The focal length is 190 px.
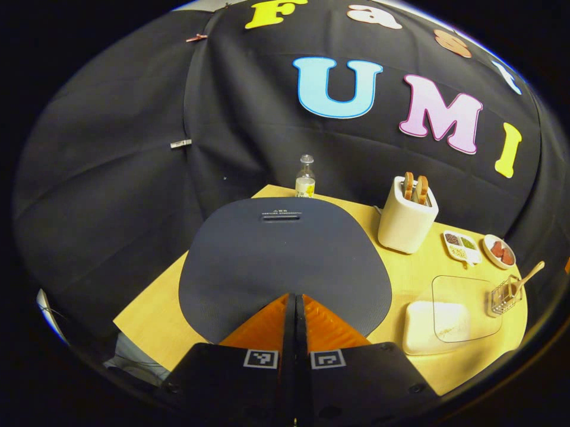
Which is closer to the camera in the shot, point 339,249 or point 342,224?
point 339,249

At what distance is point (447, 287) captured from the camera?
1.029 feet

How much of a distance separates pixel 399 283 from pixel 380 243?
15.2cm

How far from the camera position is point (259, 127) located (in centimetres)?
68.8

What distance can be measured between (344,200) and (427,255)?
38.6 cm

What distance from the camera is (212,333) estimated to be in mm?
114

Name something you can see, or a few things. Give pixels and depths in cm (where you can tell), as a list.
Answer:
- spoon [523,280]
- dark rice cooker [283,261]: 17.5 cm
- white rice tray [437,323]: 22.9 cm

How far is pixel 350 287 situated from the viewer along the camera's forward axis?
0.15 metres

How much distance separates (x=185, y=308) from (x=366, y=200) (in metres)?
0.73

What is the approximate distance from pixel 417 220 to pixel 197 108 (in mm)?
976

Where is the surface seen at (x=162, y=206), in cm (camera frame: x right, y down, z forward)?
(-55.8, -4.0, 73.9)

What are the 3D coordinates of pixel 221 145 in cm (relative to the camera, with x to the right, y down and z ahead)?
(-28.5, -34.6, 76.5)

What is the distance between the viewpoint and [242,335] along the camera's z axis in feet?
0.28

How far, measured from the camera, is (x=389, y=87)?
44.4 cm

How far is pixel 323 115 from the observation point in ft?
1.95

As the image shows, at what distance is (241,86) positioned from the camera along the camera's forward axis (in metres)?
0.60

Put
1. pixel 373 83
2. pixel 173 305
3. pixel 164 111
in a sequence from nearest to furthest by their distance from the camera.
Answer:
pixel 173 305 → pixel 373 83 → pixel 164 111

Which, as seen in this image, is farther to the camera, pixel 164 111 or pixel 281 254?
pixel 164 111
